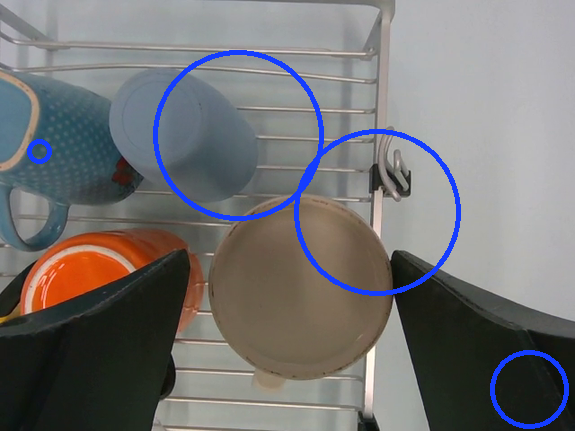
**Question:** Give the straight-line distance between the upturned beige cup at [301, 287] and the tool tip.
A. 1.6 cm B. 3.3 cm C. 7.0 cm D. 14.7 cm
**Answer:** A

